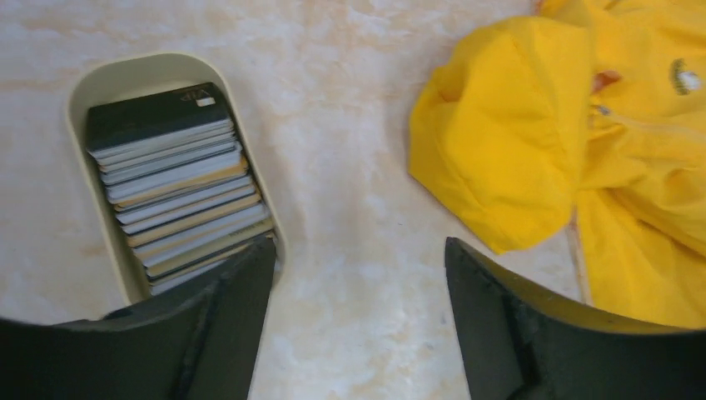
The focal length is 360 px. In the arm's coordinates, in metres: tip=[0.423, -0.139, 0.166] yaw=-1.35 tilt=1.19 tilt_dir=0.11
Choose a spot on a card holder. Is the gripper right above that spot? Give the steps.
Card holder: pixel (136, 77)
Where the gripper would land: (309, 277)
Gap right in the picture ~ -0.140 m
Gap up in the picture ~ 0.140 m
Picture right, in the arm's axes = (cos(yaw), sin(yaw)) = (cos(-1.35), sin(-1.35)) = (0.219, -0.976)
Picture up, in the arm's axes = (-sin(yaw), cos(yaw)) = (0.976, 0.219)
Move = gap right * picture right + gap up * picture up = -0.140 * (0.219, -0.976) + 0.140 * (0.976, 0.219) = (0.106, 0.167) m
Goal = tip + move = (0.423, -0.139) + (0.106, 0.167) = (0.529, 0.028) m
Length of the move = sqrt(0.106**2 + 0.167**2) = 0.198 m
Lined up (within 0.02 m)? 0.198 >= 0.02, so no
